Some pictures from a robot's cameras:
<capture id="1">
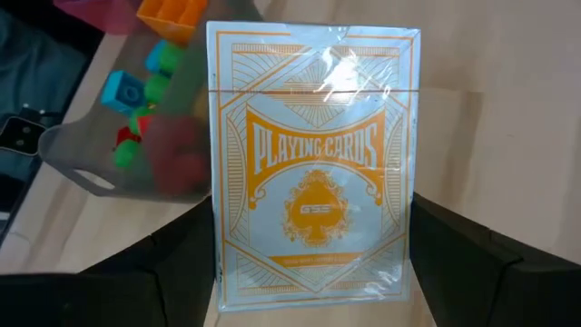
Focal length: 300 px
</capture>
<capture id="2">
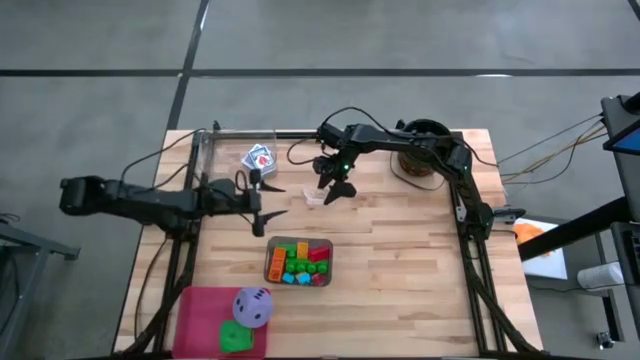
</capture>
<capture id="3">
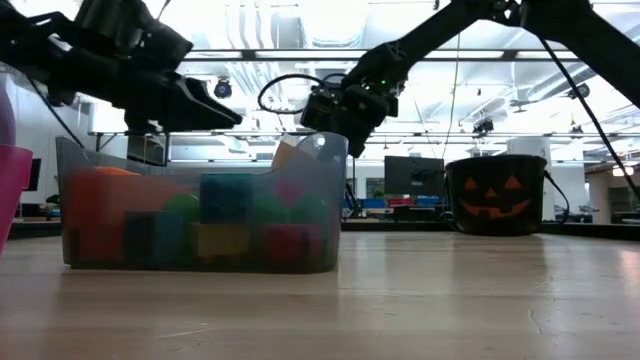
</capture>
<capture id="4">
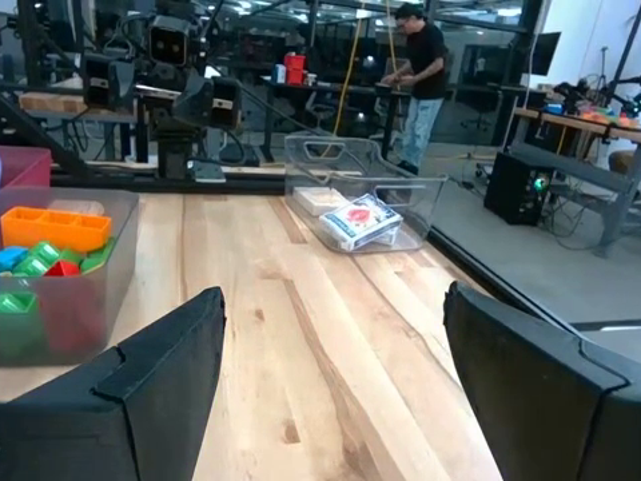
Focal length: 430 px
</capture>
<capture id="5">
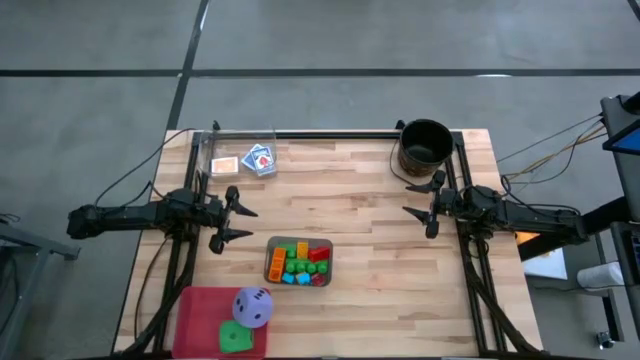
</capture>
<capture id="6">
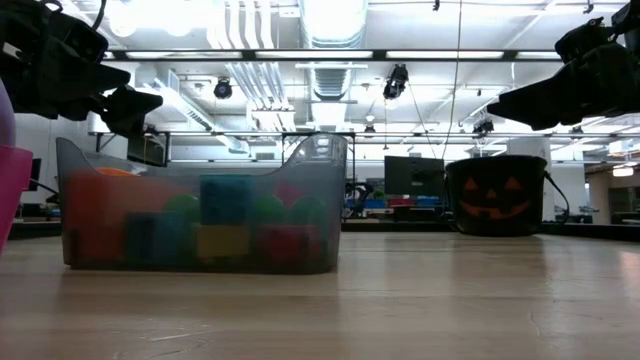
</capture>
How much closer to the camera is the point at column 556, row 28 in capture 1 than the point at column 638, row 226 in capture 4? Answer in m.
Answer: 2.877 m
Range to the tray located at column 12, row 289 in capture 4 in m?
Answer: About 0.290 m
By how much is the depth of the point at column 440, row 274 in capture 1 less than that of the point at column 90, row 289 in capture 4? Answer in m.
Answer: 0.229 m
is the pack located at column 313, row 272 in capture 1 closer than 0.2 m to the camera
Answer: Yes
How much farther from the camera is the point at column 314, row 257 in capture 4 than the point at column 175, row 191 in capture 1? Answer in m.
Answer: 0.341 m
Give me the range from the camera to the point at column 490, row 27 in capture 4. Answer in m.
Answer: About 4.716 m
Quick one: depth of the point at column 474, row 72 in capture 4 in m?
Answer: About 4.879 m
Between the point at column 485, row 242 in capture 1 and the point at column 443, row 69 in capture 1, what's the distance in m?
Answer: About 0.165 m
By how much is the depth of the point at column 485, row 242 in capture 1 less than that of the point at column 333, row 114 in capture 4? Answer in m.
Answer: 4.291 m
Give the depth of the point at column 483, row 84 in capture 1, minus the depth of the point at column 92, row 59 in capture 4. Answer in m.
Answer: -0.309 m
